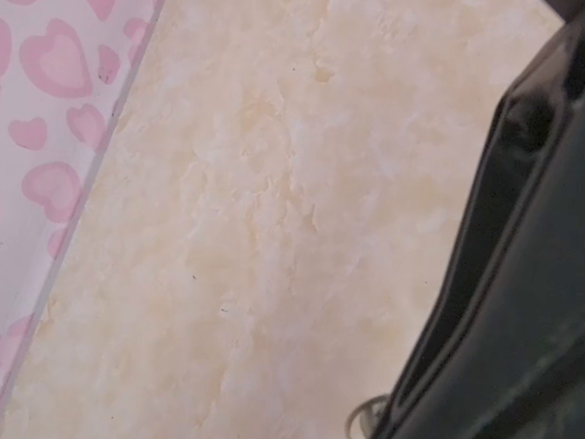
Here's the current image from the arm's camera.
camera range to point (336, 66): 51 centimetres
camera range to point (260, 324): 44 centimetres
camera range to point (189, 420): 44 centimetres
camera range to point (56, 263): 60 centimetres
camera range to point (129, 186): 58 centimetres
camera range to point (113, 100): 67 centimetres
